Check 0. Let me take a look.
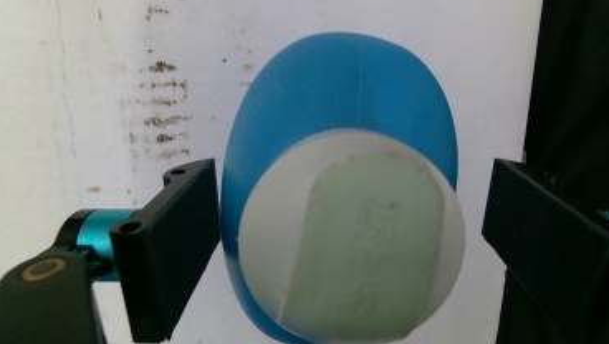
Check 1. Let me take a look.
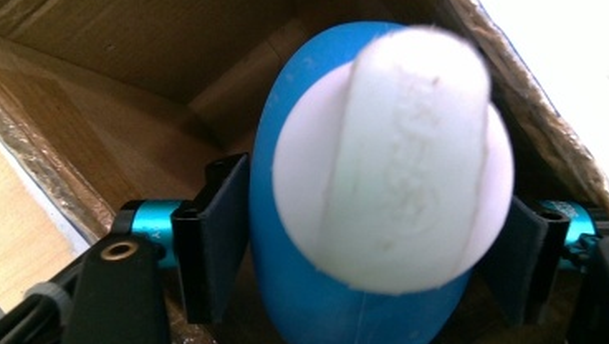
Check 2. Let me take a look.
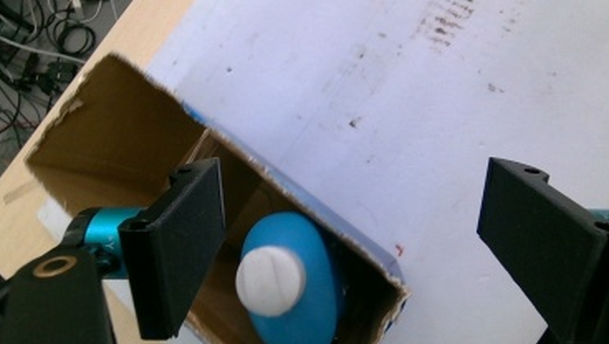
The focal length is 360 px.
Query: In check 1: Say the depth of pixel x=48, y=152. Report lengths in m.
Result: About 0.083 meters.
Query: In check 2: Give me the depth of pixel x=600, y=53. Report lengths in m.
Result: About 0.339 meters from the camera.
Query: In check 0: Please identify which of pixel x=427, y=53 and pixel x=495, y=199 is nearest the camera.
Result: Pixel x=495, y=199 is nearer.
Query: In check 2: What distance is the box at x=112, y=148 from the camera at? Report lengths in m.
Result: Approximately 0.304 meters.
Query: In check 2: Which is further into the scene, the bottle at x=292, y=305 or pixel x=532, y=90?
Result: Pixel x=532, y=90 is farther.
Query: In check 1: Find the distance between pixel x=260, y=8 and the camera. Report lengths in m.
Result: The camera is 0.193 meters from pixel x=260, y=8.
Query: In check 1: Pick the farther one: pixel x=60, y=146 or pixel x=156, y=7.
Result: Pixel x=156, y=7 sits farther back.
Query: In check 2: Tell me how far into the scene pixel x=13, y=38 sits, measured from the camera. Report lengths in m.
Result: 1.305 meters.
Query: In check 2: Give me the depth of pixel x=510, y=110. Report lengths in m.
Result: Pixel x=510, y=110 sits about 0.347 meters away.
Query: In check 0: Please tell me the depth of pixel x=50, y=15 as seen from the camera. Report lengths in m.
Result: Roughly 0.228 meters from the viewpoint.
